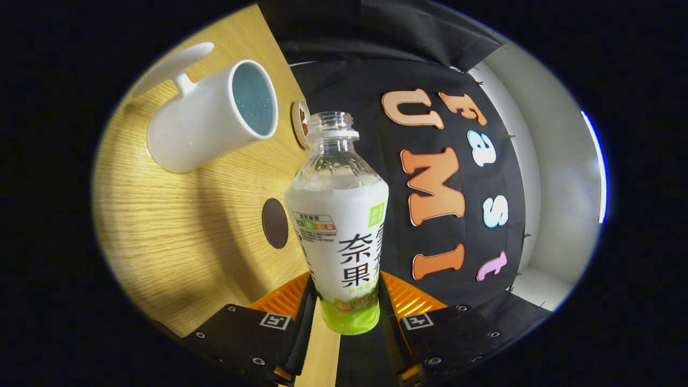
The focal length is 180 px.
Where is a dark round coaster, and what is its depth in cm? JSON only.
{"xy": [276, 227], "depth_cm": 27.1}
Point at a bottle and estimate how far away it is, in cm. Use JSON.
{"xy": [337, 191], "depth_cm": 7.5}
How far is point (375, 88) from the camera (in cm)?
69.2
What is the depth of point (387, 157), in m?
0.67
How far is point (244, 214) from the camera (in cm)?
20.2
